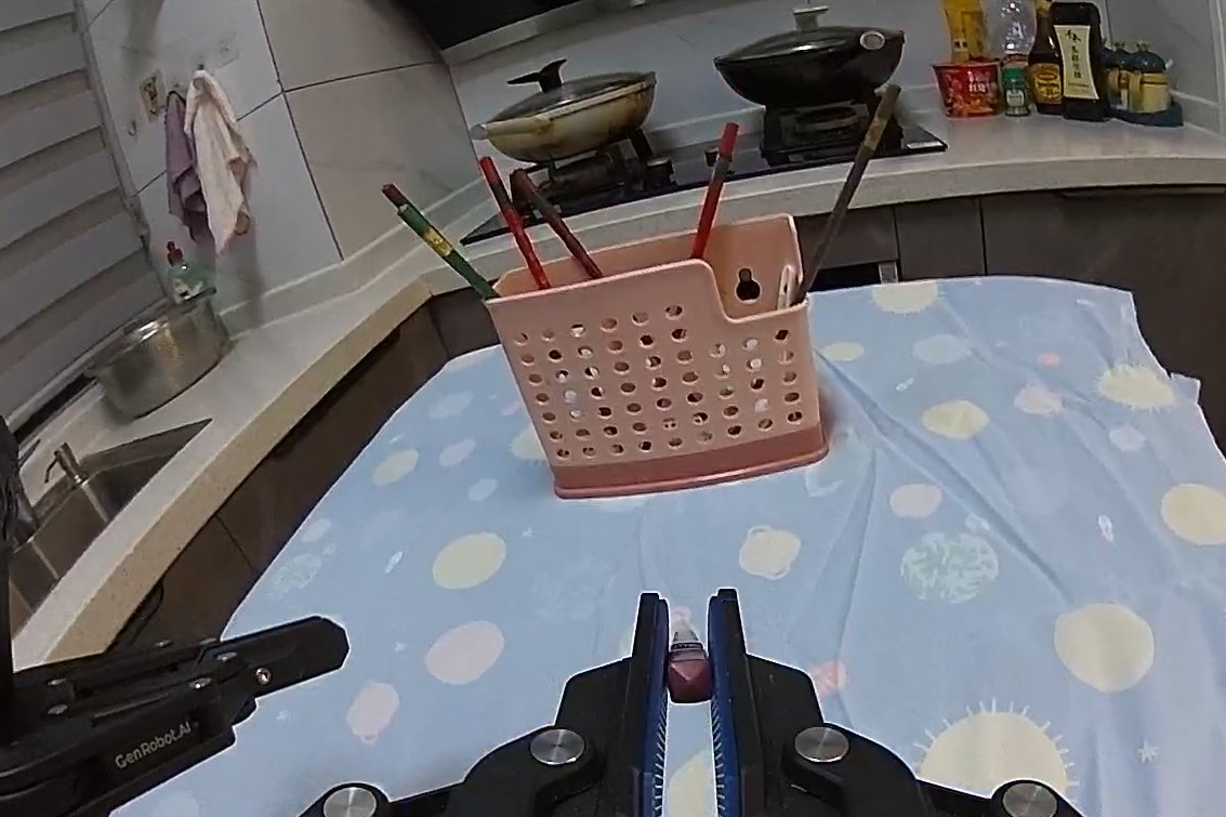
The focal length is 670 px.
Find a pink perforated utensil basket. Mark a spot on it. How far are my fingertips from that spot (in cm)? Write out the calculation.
Where the fingertips would meet: pixel (696, 636), depth: about 12.9 cm
Pink perforated utensil basket: pixel (660, 374), depth: about 38.8 cm
Forward = object depth - fingertip depth = 38.8 - 12.9 = 25.9 cm
Right of the fingertips: about -1.9 cm
Down from the fingertips: about -8.1 cm
Straight-line distance = sqrt(forward^2 + right^2 + down^2) = sqrt(25.9^2 + (-1.9)^2 + (-8.1)^2) = 27.2 cm
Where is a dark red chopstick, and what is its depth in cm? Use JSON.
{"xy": [726, 145], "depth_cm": 36.9}
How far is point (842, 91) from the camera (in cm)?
92.4
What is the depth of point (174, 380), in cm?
80.1
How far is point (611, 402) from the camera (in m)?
0.40
